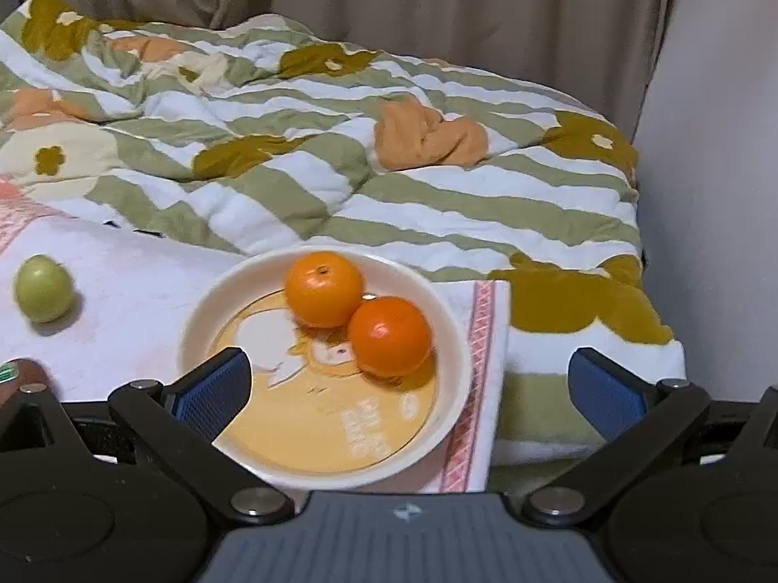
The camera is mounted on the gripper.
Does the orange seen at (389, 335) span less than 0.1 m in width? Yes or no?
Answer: Yes
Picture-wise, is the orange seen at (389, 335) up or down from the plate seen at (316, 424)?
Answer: Up
